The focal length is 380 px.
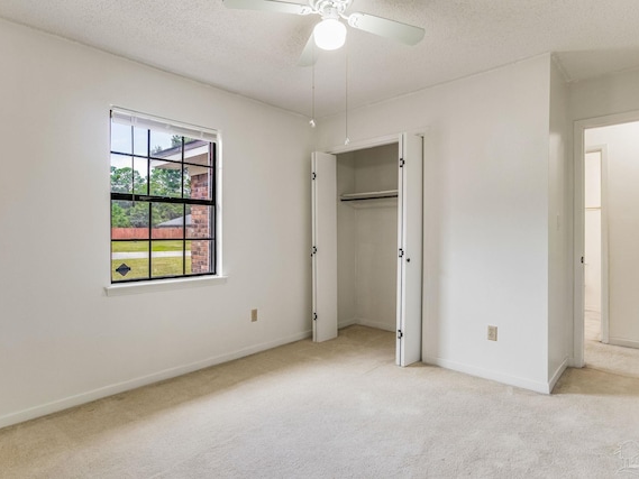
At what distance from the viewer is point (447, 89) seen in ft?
10.8

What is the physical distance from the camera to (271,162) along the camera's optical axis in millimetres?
3853

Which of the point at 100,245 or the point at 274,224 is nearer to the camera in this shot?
the point at 100,245

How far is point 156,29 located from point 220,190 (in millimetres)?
1360

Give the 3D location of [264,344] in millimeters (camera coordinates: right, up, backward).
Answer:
(-553, -1061, -3798)

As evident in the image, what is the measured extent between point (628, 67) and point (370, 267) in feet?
9.91

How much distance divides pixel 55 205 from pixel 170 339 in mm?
1305

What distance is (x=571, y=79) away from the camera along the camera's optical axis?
319 cm

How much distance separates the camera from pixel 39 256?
2.43 m

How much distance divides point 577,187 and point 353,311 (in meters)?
2.77

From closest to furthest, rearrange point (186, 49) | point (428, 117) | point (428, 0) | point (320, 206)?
1. point (428, 0)
2. point (186, 49)
3. point (428, 117)
4. point (320, 206)

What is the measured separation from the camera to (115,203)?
9.42 ft

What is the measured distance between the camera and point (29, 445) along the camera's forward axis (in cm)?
209

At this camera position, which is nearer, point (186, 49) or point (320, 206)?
point (186, 49)

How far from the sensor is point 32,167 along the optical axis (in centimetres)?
239

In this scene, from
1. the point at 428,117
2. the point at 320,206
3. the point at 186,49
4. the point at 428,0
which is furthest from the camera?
the point at 320,206

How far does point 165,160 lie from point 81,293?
1224mm

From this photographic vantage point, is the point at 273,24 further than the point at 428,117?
No

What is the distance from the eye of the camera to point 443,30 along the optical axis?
244 cm

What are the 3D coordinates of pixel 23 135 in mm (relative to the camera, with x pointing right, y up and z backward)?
(-1856, 653, -2361)

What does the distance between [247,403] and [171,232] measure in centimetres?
152

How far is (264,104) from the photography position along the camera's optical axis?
3.78m

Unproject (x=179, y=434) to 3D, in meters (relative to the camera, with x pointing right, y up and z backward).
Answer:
(-0.82, -1.14, -2.21)
